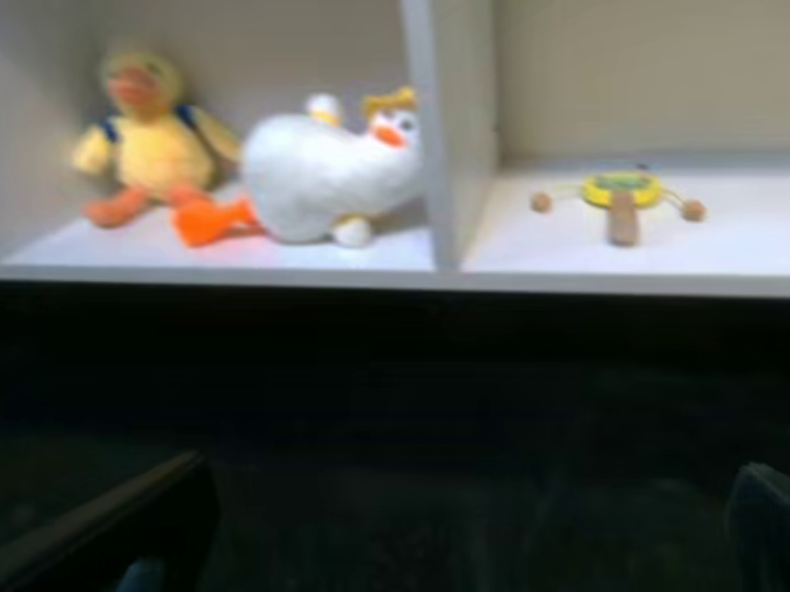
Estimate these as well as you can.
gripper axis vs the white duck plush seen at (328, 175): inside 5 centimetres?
no
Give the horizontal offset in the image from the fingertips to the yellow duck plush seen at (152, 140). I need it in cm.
left by 24.4 centimetres
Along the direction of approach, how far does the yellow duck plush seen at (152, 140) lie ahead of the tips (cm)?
32.8 centimetres
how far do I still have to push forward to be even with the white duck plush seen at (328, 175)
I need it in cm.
23.0 centimetres
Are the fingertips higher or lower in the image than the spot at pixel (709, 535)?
higher
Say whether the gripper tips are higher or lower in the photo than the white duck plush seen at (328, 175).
lower
